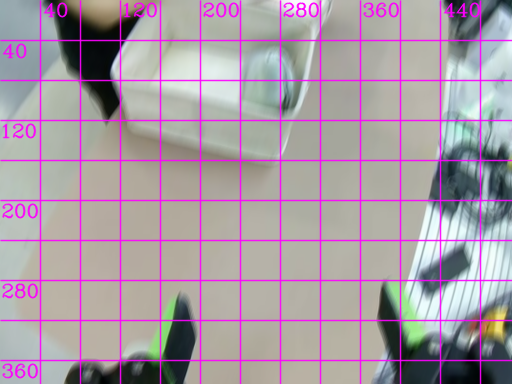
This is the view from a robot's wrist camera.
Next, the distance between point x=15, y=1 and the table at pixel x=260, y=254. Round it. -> 261 cm
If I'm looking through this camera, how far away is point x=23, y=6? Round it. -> 178 cm
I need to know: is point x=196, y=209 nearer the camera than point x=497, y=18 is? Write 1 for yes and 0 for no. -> 1
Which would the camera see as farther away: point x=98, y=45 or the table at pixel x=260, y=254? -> Point x=98, y=45
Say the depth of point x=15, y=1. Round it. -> 179 cm
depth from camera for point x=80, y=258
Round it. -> 50 cm
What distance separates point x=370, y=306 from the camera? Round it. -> 53 cm
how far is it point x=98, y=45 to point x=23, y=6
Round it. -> 199 cm
